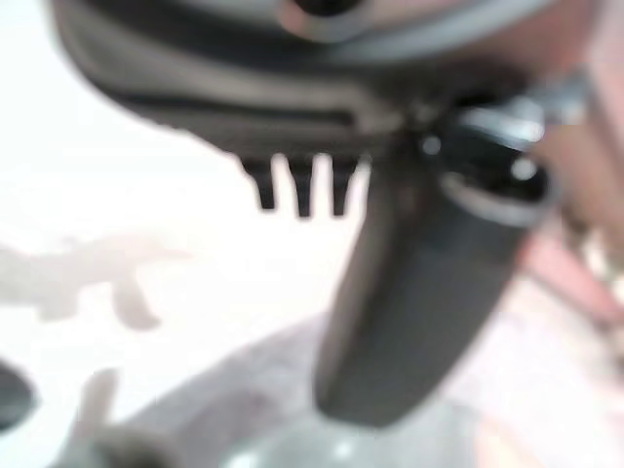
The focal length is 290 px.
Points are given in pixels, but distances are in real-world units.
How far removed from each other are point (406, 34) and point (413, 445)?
0.190m

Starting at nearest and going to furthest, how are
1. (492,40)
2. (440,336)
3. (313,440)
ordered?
(492,40)
(440,336)
(313,440)

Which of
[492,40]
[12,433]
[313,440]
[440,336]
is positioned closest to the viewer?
[492,40]

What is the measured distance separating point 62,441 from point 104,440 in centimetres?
12.4

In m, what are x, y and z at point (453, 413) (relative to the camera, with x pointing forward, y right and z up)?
(0.192, 0.083, -0.109)

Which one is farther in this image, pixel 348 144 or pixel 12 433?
pixel 12 433

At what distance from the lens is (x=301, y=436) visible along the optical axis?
161 millimetres

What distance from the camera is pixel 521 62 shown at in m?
0.043

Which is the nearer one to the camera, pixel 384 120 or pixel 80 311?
pixel 384 120

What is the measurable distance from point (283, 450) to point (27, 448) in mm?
266

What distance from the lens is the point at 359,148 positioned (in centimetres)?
6.7

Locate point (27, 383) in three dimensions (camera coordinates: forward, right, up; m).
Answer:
(0.264, -0.272, -0.125)

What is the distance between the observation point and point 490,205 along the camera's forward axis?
0.149 feet

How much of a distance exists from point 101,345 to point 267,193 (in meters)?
0.271

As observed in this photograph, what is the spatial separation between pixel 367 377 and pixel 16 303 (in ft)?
1.208

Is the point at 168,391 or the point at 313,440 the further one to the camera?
the point at 168,391

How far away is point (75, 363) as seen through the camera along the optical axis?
288 millimetres

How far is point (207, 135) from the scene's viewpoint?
61mm

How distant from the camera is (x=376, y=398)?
7.8cm

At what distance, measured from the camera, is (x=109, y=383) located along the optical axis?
0.296 m

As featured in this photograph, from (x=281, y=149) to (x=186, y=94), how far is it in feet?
0.091

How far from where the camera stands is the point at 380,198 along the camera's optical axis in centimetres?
6.1

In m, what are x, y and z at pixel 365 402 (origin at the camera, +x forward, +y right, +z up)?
(0.082, 0.011, -0.043)
